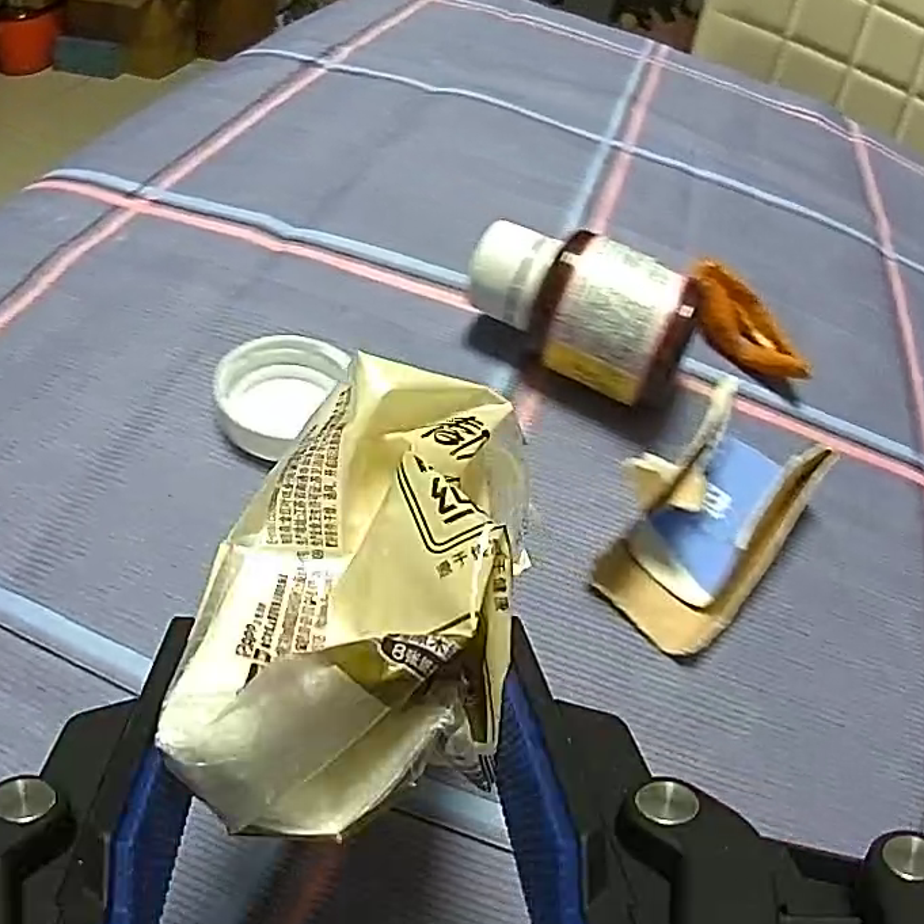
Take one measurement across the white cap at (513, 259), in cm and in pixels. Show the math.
Real size ≈ 2.9 cm
Endpoints: (490, 315), (527, 228)
Apparent size = √((527 - 490)² + (315 - 228)²) = 95 px
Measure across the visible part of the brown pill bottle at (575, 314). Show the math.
Real size ≈ 4.3 cm
Endpoints: (550, 370), (611, 239)
Apparent size = √((611 - 550)² + (370 - 239)²) = 145 px
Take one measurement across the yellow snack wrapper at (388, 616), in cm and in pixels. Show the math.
Real size ≈ 4.0 cm
Endpoints: (212, 569), (509, 649)
Apparent size = √((509 - 212)² + (649 - 569)²) = 308 px
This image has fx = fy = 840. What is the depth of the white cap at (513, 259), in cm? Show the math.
Depth = focal length · real size / apparent size = 840 · 2.9 / 95 = 25.6 cm
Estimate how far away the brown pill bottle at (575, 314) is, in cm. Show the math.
Depth = focal length · real size / apparent size = 840 · 4.3 / 145 = 24.9 cm
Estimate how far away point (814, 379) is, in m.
0.28
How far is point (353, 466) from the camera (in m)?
0.11
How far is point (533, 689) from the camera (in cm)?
9.6
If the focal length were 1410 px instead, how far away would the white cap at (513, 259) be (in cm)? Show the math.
Depth = focal length · real size / apparent size = 1410 · 2.9 / 95 = 43.0 cm
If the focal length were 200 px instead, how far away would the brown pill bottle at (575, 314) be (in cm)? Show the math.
Depth = focal length · real size / apparent size = 200 · 4.3 / 145 = 5.9 cm
